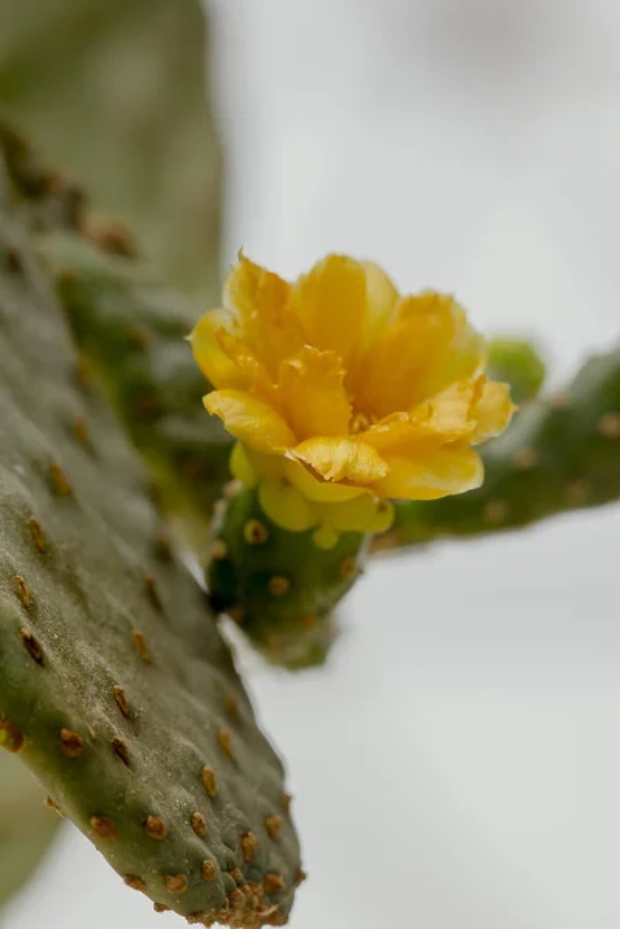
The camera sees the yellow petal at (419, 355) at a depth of 13.4in.
